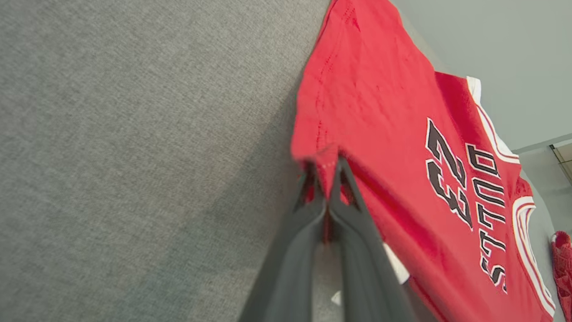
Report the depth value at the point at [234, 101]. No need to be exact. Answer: 16 cm
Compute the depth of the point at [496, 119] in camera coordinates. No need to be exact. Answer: 79 cm
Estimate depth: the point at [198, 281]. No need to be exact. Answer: 14 cm
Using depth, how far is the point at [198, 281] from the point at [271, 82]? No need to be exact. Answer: 11 cm
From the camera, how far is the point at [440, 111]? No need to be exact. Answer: 31 cm
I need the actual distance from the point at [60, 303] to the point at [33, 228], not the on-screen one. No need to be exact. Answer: 3 cm
